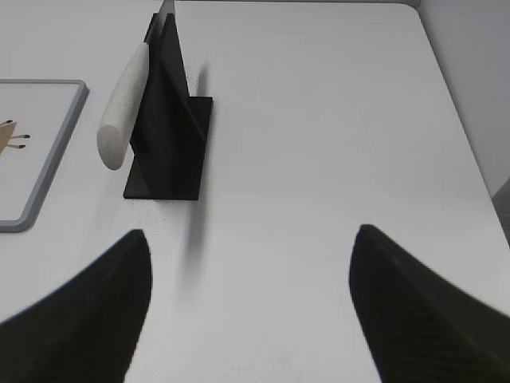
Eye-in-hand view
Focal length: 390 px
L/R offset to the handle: 91 mm to the left.
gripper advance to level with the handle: 184 mm.
